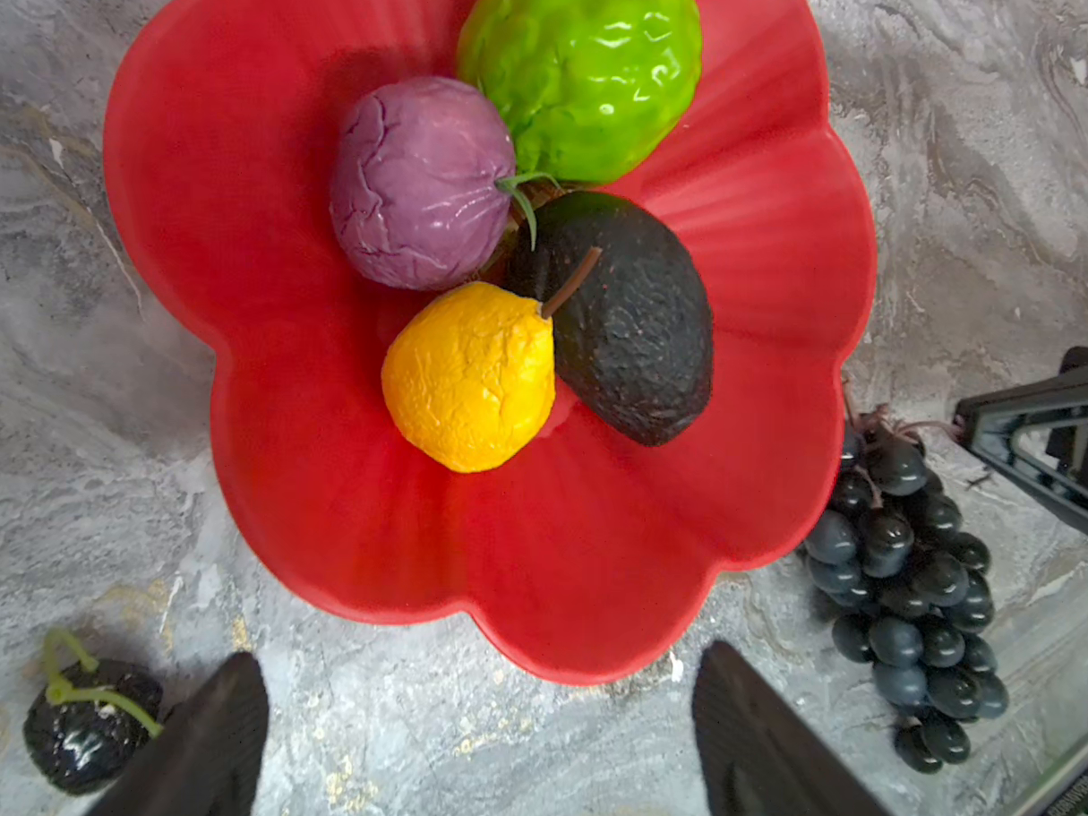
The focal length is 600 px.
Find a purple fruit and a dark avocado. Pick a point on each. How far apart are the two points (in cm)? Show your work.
Purple fruit: at (421, 187), depth ≈ 15.8 cm
Dark avocado: at (636, 322), depth ≈ 18.3 cm
Gap in the image plane ≈ 7.1 cm
Depth gap = 18.3 - 15.8 = 2.5 cm
Straight-line distance = √(gap in the image plane² + depth gap²) = √(7.1² + 2.5²) = 7.5 cm
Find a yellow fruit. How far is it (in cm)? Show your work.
Location: (469, 366)
Edge pixels: (410, 440), (539, 311)
Apparent size = √((539 - 410)² + (440 - 311)²) = 182 px
Real size ≈ 5.2 cm
Depth = focal length · real size / apparent size = 600 · 5.2 / 182 = 17.1 cm
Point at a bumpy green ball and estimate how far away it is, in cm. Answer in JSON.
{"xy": [582, 41], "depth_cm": 16.8}
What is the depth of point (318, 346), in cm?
18.1
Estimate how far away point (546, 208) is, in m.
0.195
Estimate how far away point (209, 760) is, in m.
0.074
